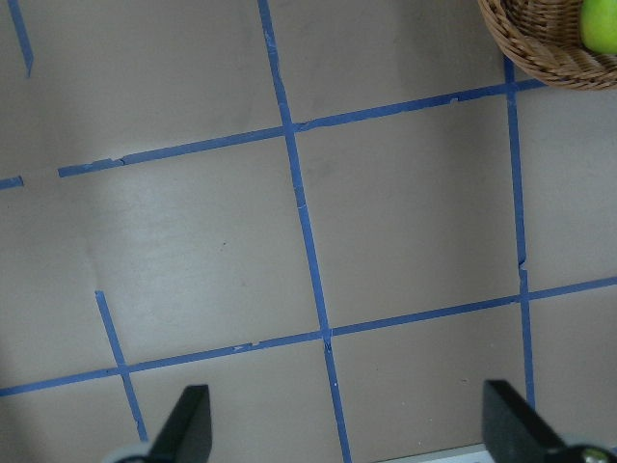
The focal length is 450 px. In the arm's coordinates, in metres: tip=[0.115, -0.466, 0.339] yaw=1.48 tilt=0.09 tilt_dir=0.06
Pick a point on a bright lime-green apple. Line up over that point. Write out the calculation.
Bright lime-green apple: at (603, 42)
Spot straight below the gripper: (318, 229)
Offset right in the picture ≈ 0.259 m
Offset up in the picture ≈ 0.181 m
Picture right, in the arm's axes = (cos(yaw), sin(yaw)) = (cos(1.48), sin(1.48)) = (0.091, 0.996)
Picture up, in the arm's axes = (-sin(yaw), cos(yaw)) = (-0.996, 0.091)
Move = offset right * picture right + offset up * picture up = 0.259 * (0.091, 0.996) + 0.181 * (-0.996, 0.091) = (-0.157, 0.274) m
Goal = tip + move = (0.115, -0.466) + (-0.157, 0.274) = (-0.042, -0.192) m
Length of the move = sqrt((-0.157)^2 + 0.274^2) = 0.316 m
Lined up already (within 0.02 m)? 0.316 >= 0.02, so no
